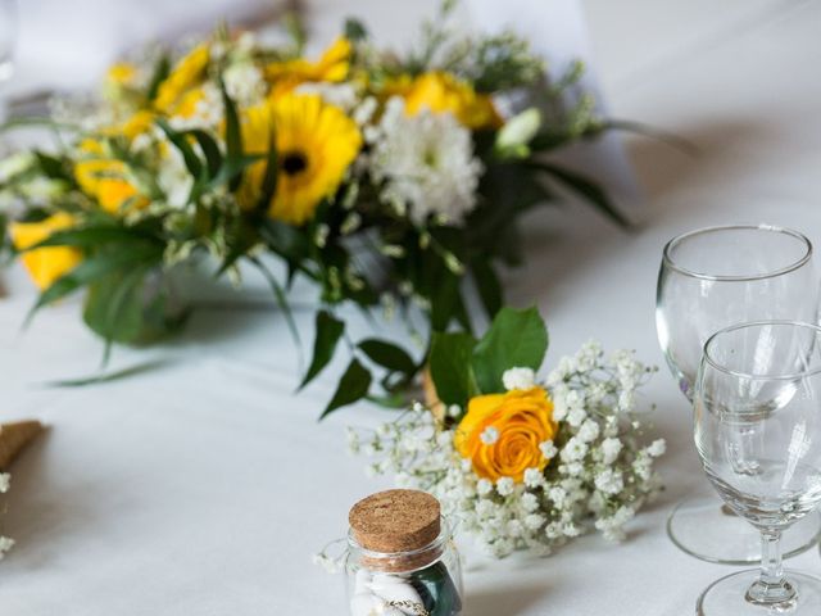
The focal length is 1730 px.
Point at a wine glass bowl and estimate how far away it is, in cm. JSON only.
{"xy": [729, 286], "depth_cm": 75.3}
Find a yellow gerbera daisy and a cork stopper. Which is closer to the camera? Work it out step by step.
Yellow gerbera daisy: at (299, 153), depth: about 102.7 cm
Cork stopper: at (397, 524), depth: about 71.4 cm
Depths: 71.4 < 102.7
Closer: cork stopper
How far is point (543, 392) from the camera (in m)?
0.778
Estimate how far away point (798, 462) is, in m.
0.667
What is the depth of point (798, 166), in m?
1.167
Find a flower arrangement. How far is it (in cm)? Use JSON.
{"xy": [524, 439], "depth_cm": 76.7}
